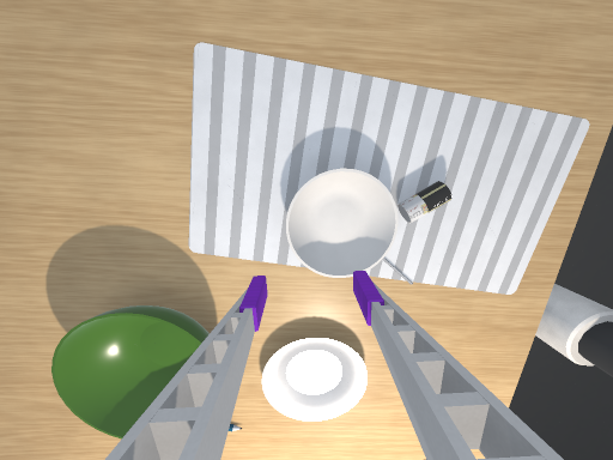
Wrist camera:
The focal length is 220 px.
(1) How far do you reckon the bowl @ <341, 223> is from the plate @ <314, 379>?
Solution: Straight line: 23.9 centimetres.
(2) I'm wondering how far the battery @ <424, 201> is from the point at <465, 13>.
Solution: Best guess: 18.7 centimetres.
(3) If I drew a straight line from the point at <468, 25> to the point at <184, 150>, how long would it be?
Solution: I get 32.0 centimetres.
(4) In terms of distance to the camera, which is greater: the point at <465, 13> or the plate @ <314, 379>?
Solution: The plate @ <314, 379> sits farther back.
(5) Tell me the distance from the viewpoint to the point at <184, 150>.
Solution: Somewhere near 24.8 centimetres.
